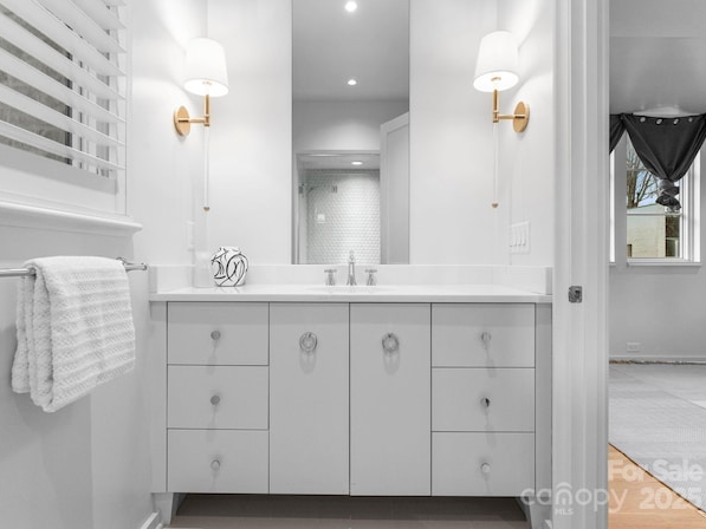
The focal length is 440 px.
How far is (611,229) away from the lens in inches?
167

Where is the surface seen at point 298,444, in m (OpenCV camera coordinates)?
(-0.18, 0.61, 1.50)

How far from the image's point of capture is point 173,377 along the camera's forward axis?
151cm

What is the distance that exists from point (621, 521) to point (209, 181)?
2146mm

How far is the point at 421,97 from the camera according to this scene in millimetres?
2066

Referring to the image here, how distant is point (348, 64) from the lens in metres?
2.06

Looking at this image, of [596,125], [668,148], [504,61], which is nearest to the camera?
[596,125]

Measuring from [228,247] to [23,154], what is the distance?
3.57 ft

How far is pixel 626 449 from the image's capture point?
2146mm

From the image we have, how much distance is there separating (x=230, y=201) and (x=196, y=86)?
51cm

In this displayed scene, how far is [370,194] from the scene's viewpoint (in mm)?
2063

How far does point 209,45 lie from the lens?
70.8 inches

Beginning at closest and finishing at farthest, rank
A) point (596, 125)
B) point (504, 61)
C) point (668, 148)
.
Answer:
point (596, 125), point (504, 61), point (668, 148)

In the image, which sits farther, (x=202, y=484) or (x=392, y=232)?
(x=392, y=232)

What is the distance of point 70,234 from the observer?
112 cm

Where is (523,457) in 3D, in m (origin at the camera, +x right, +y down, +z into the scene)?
(0.57, 0.65, 1.49)

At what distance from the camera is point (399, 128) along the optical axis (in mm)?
2061

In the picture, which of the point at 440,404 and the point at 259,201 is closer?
the point at 440,404

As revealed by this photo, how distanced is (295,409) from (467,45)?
177 centimetres

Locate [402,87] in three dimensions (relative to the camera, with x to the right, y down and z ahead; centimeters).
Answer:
(23, -83, 207)

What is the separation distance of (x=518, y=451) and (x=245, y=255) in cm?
138

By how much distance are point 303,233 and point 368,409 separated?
0.90 metres

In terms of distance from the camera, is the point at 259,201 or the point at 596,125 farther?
the point at 259,201
